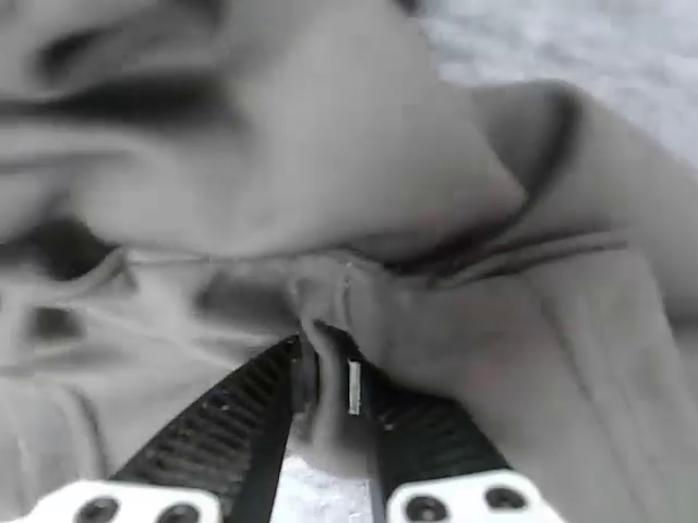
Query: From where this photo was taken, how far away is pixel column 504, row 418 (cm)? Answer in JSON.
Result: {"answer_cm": 10.6}
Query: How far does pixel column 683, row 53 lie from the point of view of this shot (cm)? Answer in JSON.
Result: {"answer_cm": 9.4}
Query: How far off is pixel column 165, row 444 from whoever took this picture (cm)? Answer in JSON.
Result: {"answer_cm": 8.8}
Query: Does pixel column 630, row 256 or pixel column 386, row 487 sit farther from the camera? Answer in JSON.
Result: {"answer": "pixel column 630, row 256"}
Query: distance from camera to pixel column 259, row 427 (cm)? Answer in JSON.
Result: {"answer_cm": 9.3}
